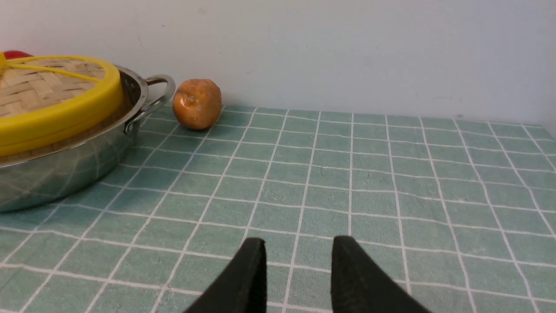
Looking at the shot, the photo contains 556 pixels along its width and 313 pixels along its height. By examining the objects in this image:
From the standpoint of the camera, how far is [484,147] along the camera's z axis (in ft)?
1.663

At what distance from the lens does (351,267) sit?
0.309 ft

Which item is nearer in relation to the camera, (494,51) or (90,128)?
(90,128)

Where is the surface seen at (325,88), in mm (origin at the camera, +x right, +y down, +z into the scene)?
(57, -109, 567)

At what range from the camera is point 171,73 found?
585 mm

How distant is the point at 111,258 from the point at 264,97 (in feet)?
1.085

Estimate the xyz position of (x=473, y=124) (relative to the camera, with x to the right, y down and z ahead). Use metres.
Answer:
(0.265, -0.055, 0.560)

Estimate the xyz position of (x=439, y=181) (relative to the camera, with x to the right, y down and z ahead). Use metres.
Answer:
(0.172, 0.019, 0.441)

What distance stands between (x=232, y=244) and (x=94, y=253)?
4.57 inches

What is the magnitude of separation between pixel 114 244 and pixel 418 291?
0.849 ft

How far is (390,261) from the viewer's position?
0.337 metres

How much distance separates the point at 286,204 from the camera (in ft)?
1.308

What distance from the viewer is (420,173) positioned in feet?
1.486

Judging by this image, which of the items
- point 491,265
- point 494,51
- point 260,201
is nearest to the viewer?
point 491,265

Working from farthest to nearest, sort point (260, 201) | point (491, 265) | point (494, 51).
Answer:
point (494, 51) → point (260, 201) → point (491, 265)

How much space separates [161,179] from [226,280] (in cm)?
36.1

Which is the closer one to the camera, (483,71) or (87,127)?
(87,127)

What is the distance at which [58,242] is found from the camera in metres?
0.346

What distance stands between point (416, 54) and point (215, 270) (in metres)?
0.383

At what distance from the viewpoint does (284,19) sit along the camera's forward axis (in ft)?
1.698

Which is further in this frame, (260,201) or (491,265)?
(260,201)

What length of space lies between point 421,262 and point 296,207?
4.97 inches

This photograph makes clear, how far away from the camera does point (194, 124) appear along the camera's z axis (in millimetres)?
500
